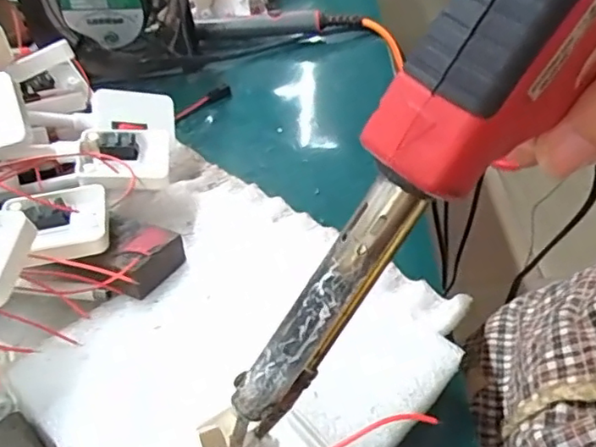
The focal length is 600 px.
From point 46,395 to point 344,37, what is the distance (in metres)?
0.381

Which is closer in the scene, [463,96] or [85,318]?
[463,96]

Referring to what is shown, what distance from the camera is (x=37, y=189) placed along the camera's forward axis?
1.090 ft

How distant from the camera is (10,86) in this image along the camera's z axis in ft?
0.986

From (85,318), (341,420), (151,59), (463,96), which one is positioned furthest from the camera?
(151,59)

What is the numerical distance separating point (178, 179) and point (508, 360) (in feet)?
0.745

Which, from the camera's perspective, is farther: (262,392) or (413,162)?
(262,392)

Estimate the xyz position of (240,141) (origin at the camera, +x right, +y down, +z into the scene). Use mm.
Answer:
(-39, -56, 411)

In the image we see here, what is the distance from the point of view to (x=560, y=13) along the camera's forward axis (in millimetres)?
134

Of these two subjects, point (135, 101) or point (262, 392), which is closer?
point (262, 392)

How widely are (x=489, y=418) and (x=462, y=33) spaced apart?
0.823 ft

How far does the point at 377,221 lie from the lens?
0.162 m

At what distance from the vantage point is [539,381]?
11.18 inches

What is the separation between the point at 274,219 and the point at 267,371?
0.548ft

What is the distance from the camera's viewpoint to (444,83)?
0.467 feet

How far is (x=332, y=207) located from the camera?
1.154 ft

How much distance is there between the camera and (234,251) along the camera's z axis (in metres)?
0.315

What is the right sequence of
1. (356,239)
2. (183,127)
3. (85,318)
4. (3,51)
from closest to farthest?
1. (356,239)
2. (85,318)
3. (3,51)
4. (183,127)

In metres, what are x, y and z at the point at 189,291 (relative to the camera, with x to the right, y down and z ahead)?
(-0.050, 0.031, 0.276)

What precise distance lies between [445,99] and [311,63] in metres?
0.375

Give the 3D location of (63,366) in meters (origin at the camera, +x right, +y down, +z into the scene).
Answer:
(-0.096, 0.059, 0.247)

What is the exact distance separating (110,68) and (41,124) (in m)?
0.163

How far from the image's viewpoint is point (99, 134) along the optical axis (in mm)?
329
